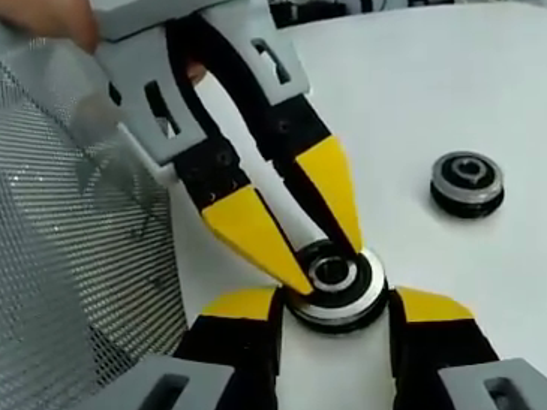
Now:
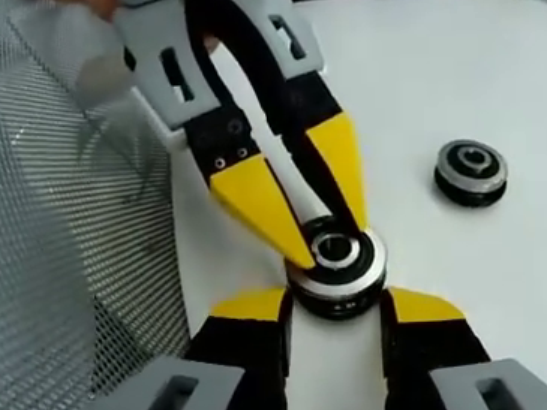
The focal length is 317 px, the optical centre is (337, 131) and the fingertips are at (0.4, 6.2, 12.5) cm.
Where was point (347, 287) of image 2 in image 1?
[347, 309]
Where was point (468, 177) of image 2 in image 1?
[464, 188]
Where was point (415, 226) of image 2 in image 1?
[414, 242]
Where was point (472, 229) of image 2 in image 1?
[472, 239]
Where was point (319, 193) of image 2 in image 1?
[314, 218]
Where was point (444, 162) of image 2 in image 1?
[439, 176]
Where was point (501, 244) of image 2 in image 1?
[502, 251]
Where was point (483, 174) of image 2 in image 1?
[479, 184]
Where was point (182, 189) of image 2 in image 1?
[181, 222]
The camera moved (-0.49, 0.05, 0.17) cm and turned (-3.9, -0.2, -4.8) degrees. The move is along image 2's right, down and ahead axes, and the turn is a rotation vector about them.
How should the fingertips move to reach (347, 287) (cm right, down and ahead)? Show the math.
In image 1: (347, 309)
Lens distortion: too large to triangulate
Depth by eye ≈ 10.8 cm
Right of the camera ≈ 0.4 cm
Down from the camera ≈ 5.8 cm
From the fingertips = (right, down, depth) - fingertips = (0.4, 5.8, 10.8) - (0.4, 6.2, 12.5) = (0.0, -0.4, -1.7) cm
Would closing now pinch that exact spot? yes
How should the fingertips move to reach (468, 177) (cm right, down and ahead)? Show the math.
In image 1: (464, 188)
Lens distortion: too large to triangulate
Depth by eye ≈ 15.6 cm
Right of the camera ≈ 6.9 cm
Down from the camera ≈ 2.4 cm
From the fingertips = (right, down, depth) - fingertips = (6.9, 2.4, 15.6) - (0.4, 6.2, 12.5) = (6.5, -3.8, 3.1) cm
Would closing now pinch that exact spot? no
